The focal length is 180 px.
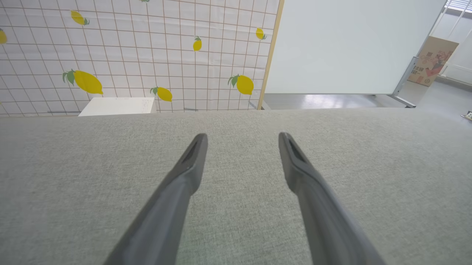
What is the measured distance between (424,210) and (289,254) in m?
0.144

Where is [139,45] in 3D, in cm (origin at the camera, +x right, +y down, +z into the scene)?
(-32.8, -27.7, 61.2)

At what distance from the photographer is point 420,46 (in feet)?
3.788

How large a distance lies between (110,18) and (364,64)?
134.3 cm

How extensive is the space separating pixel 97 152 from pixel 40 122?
118 millimetres

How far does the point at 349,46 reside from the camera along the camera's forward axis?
102.0 centimetres

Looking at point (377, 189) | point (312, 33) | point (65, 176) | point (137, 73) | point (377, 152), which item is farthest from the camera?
point (312, 33)

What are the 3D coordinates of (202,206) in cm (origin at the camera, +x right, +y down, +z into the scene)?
(-2.5, 6.2, 13.6)

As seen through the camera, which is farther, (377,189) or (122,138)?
(122,138)

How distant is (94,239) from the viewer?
0.358 ft

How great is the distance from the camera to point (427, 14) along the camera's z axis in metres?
1.020

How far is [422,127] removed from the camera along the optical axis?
31.1cm

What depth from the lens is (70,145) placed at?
178 mm

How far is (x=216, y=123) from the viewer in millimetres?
247

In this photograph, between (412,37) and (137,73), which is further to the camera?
(412,37)

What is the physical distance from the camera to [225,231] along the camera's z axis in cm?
12.3
